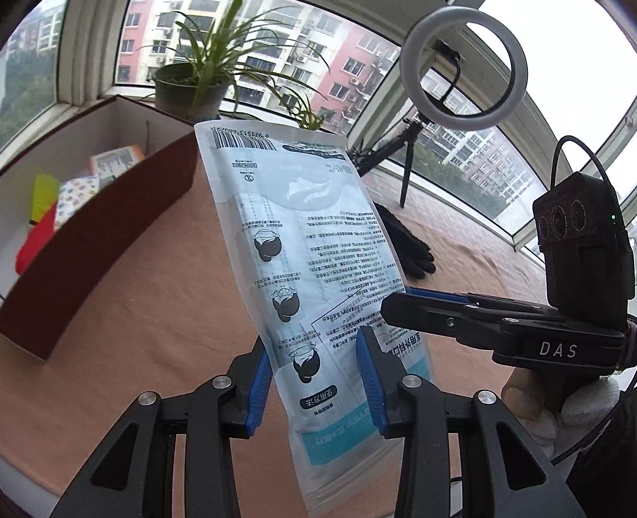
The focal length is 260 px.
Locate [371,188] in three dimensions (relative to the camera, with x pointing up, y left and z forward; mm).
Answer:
(160, -120, 554)

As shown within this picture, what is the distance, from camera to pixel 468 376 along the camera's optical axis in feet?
1.171

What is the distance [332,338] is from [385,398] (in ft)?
0.155

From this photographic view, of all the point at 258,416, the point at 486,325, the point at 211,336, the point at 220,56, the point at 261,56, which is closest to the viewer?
the point at 258,416

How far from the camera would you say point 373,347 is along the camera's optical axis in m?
0.099

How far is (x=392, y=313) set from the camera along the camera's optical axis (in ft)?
0.431

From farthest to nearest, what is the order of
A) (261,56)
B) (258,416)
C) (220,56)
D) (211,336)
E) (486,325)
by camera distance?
(261,56), (220,56), (211,336), (486,325), (258,416)

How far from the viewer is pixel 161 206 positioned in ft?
0.900

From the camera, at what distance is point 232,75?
340 millimetres

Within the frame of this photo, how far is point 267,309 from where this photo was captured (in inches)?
4.06

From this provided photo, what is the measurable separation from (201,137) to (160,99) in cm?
33.3

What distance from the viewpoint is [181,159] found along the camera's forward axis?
259mm

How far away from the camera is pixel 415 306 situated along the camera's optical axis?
0.125m

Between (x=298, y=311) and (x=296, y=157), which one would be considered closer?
(x=298, y=311)

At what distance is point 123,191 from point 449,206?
824mm

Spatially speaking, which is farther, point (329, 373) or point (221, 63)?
point (221, 63)

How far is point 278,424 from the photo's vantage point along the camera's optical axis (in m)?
0.213

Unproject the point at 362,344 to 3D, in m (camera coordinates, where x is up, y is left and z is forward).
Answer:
(-0.037, -0.019, 0.105)

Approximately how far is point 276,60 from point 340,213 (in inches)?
19.15

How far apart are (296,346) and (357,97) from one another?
1.919 ft

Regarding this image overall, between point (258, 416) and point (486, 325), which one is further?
point (486, 325)

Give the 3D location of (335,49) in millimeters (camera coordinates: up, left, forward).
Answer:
(441, -35, 403)

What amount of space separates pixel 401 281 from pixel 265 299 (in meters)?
0.099
